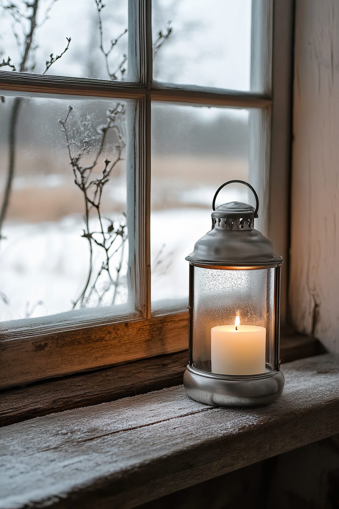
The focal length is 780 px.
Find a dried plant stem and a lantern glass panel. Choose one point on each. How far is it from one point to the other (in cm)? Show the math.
Dried plant stem: pixel (94, 204), depth ≈ 112.9 cm
Lantern glass panel: pixel (230, 305), depth ≈ 112.0 cm
Gap across the image ≈ 24.4 cm
Depth gap = 112.9 - 112.0 = 0.9 cm
Total distance = √(gap across the image² + depth gap²) = √(24.4² + 0.9²) = 24.4 cm
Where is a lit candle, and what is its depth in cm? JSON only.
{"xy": [238, 349], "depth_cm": 105.9}
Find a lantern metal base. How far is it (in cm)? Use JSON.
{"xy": [233, 388], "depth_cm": 104.6}
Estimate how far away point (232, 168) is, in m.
1.25
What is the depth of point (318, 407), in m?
1.07
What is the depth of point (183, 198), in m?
1.20
